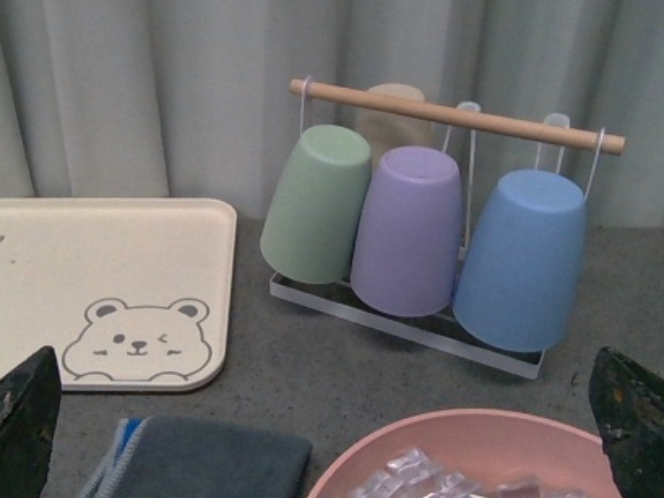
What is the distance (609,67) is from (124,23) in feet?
1.555

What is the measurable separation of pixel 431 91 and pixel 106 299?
1.172 ft

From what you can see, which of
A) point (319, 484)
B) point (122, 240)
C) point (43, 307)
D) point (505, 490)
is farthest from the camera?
point (122, 240)

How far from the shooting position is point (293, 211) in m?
0.478

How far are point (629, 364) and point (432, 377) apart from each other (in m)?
0.417

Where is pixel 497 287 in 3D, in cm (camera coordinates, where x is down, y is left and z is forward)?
(2.5, -10.7, 44.1)

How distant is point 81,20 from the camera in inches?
21.43

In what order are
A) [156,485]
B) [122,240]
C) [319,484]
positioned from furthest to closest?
[122,240] > [156,485] > [319,484]

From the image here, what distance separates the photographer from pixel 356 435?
45.2 centimetres

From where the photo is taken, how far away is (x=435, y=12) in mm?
583

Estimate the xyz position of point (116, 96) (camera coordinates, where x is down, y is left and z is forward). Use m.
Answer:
(-0.147, 0.208, 0.599)

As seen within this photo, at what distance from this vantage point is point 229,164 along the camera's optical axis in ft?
2.178

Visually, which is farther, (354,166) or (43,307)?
(43,307)

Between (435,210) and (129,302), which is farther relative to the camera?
(129,302)

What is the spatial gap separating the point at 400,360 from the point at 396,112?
0.196m

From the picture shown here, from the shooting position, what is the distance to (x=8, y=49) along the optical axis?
0.588m

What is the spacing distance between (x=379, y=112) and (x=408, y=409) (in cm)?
23.8

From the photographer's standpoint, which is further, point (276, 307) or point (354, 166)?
point (276, 307)

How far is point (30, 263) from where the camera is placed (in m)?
0.586

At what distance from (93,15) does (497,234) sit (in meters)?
0.391

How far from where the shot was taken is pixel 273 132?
2.074 feet

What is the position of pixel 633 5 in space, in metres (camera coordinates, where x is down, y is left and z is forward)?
(-0.230, -0.283, 0.629)

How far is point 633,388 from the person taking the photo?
0.096 m
